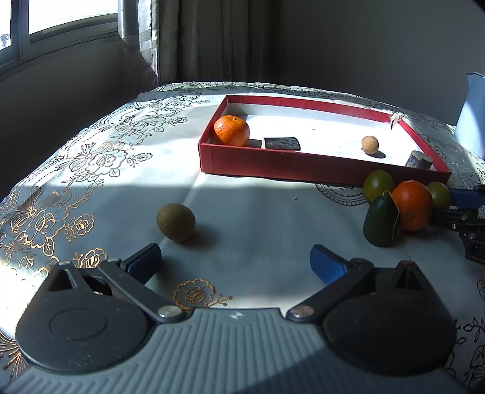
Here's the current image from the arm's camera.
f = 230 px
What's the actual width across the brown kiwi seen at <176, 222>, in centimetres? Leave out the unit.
3.1
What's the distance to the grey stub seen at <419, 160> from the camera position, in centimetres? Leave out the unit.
21.0
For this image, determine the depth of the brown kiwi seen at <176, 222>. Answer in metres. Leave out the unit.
0.151
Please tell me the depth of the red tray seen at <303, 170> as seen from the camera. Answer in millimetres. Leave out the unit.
212
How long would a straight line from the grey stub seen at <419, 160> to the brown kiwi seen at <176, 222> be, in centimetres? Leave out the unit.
28.1
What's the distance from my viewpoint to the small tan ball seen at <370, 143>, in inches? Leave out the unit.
10.2
